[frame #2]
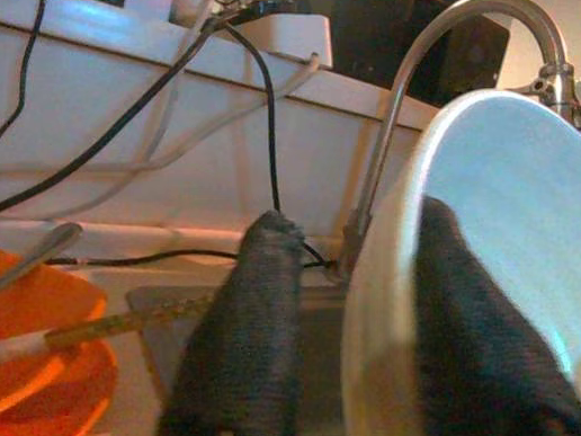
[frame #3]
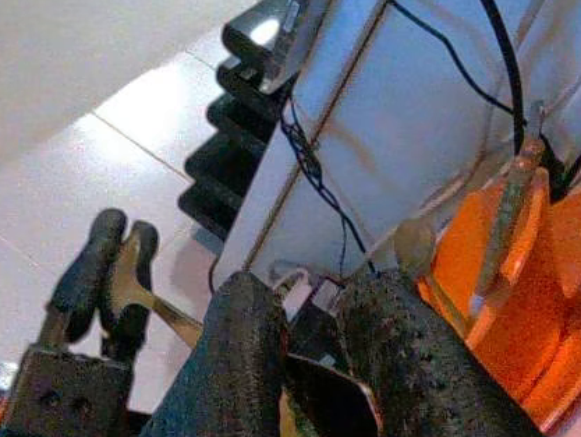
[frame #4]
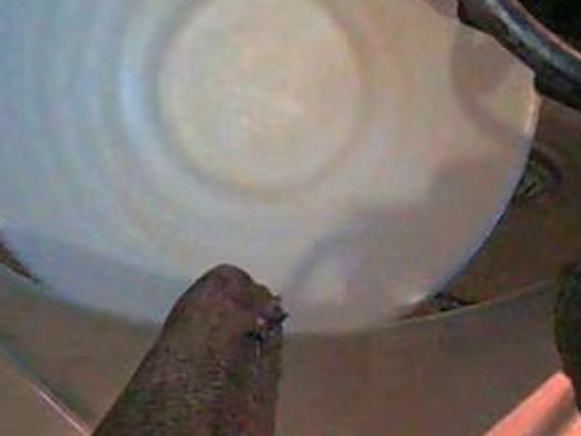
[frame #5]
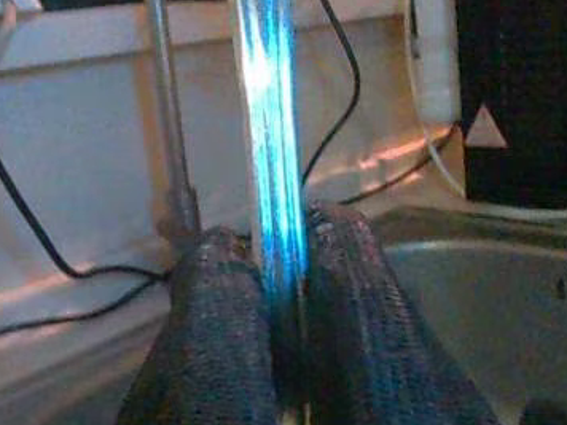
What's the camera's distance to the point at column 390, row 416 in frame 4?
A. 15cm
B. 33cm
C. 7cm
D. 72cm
A. 15cm

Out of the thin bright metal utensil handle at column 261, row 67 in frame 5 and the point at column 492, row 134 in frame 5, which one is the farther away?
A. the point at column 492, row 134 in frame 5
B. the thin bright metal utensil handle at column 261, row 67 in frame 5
A. the point at column 492, row 134 in frame 5

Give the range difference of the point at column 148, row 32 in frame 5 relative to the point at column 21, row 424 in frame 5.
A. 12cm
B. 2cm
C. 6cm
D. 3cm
A. 12cm

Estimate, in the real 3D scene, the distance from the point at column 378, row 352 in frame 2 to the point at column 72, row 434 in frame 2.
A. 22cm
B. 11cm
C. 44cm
A. 22cm

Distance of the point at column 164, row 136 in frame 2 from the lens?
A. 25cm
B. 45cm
B. 45cm

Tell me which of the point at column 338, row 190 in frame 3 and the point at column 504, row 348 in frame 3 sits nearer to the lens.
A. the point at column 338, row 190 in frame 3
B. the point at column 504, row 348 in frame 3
B. the point at column 504, row 348 in frame 3

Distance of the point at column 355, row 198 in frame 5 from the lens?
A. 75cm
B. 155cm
A. 75cm

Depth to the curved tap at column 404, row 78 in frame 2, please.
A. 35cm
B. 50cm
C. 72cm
B. 50cm

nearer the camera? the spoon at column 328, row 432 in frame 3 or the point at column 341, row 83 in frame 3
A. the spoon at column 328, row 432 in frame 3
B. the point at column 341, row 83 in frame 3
A. the spoon at column 328, row 432 in frame 3

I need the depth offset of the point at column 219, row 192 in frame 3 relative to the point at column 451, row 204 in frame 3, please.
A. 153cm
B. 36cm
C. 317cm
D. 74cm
B. 36cm

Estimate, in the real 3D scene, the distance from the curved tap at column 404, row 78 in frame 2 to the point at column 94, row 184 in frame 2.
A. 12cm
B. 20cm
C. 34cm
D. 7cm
C. 34cm

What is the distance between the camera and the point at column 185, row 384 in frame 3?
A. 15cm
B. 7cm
B. 7cm

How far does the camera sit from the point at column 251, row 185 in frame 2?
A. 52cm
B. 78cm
A. 52cm

